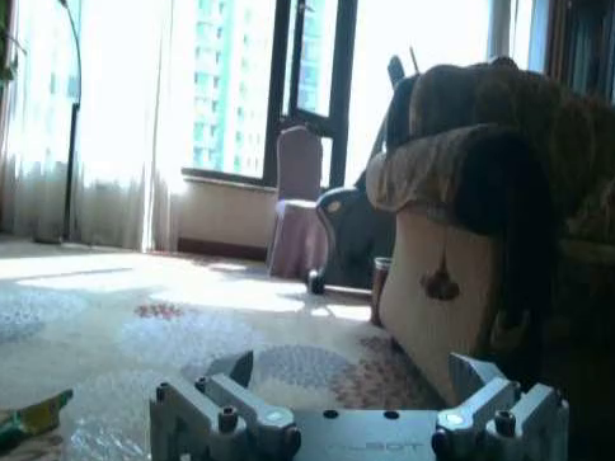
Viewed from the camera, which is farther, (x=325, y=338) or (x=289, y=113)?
(x=289, y=113)

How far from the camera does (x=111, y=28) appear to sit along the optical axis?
3340 mm

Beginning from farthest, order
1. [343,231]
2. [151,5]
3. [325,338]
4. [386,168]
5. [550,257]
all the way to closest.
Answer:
[151,5]
[343,231]
[325,338]
[386,168]
[550,257]

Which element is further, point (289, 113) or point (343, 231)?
point (289, 113)

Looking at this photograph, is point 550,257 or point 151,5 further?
point 151,5

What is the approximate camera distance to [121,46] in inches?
132.29

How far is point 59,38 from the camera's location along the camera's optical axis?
10.812 feet

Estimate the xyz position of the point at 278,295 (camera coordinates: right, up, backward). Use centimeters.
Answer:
(-16.2, -28.7, -247.4)

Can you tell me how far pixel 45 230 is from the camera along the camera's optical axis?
3.30m

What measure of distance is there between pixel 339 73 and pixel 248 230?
4.356 ft

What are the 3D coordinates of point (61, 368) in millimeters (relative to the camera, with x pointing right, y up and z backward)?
(-747, -317, -1307)

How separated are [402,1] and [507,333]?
323.8cm

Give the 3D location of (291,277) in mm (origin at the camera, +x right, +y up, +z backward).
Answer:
(-106, -253, -3004)

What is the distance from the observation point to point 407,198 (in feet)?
4.03

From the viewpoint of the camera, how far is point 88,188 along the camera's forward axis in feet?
10.96

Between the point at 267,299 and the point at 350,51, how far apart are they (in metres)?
2.08

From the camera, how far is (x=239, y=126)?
3.66 m

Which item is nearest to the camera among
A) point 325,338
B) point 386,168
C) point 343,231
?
point 386,168

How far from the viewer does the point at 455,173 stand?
998mm

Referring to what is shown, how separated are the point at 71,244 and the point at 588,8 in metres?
4.38

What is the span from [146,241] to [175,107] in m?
0.85

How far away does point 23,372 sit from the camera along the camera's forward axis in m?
1.26

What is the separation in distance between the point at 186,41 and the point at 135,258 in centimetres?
145.6
